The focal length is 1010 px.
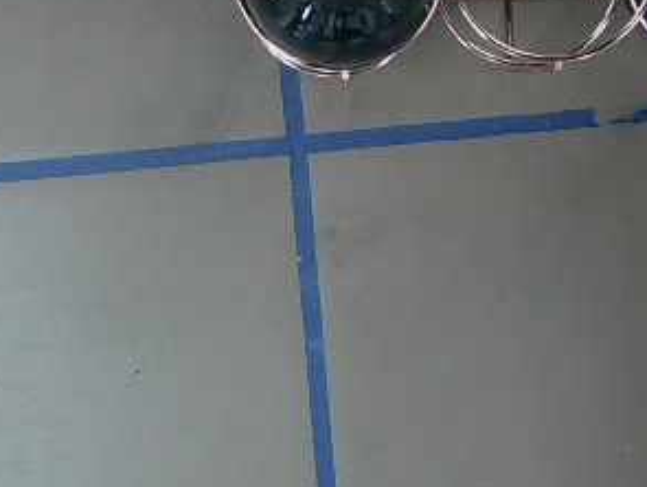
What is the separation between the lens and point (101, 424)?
0.541 metres

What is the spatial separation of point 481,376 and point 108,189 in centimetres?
21.6

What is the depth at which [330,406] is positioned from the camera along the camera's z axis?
1.763 feet

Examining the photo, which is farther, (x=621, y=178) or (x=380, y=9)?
(x=621, y=178)

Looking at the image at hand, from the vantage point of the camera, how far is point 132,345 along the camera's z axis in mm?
535

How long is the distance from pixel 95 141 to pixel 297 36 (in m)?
0.202

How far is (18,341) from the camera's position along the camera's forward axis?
53.6cm

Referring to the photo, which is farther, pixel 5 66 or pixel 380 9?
pixel 5 66

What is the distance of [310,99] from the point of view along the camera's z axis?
516 mm

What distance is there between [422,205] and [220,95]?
118 mm

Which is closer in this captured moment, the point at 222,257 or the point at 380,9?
the point at 380,9

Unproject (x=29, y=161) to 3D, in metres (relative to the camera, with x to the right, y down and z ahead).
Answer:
(-0.150, -0.042, 0.523)

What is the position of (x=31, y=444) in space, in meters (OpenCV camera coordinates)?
(-0.151, 0.104, 0.543)

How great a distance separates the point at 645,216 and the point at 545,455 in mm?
136

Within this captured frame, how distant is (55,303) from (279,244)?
0.391 feet

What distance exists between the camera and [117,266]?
529 millimetres

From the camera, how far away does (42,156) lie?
52.3 cm

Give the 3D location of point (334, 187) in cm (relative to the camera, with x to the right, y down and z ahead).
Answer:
(0.6, -2.9, 52.2)

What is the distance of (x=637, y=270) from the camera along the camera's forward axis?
1.720 ft

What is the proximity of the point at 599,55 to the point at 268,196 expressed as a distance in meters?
0.185

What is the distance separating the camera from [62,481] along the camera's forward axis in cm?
54.5
